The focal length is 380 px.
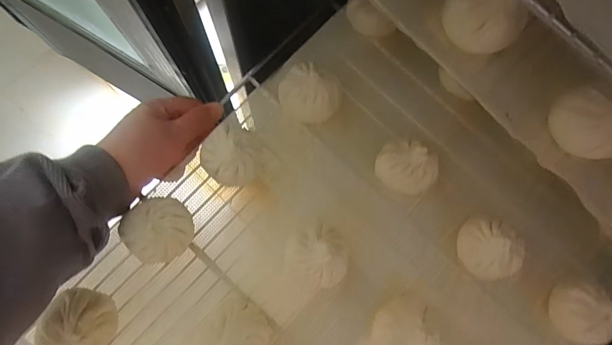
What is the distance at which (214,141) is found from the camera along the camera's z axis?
31.0 cm

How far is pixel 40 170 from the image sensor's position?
24.5 cm

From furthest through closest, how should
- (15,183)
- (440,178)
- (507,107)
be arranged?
(440,178), (507,107), (15,183)

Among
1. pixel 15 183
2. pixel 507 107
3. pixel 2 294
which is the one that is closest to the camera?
pixel 2 294

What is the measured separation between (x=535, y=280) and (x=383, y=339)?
15.7 cm

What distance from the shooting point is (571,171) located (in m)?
0.262

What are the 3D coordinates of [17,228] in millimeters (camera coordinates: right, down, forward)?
(-164, 32, 215)

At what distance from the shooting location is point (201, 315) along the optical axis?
32.3cm

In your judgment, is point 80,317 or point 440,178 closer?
point 80,317

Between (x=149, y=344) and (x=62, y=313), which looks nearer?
(x=62, y=313)

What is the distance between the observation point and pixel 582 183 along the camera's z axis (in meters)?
0.261

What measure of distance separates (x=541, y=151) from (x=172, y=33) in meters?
0.289

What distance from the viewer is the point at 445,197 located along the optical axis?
0.351m

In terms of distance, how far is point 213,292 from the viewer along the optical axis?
1.078 ft

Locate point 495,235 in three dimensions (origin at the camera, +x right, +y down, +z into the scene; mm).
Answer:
(155, 51, 310)

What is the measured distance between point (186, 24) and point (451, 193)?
0.888 feet

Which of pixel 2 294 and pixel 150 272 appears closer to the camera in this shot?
pixel 2 294

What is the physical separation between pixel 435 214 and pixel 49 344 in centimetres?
32.7

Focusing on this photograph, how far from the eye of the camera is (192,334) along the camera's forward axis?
32.0cm

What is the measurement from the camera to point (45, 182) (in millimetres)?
244

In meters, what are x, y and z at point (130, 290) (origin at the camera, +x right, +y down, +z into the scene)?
(-0.151, 0.101, 0.326)

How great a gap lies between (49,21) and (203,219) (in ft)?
1.286

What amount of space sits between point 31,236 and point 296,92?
21.3cm
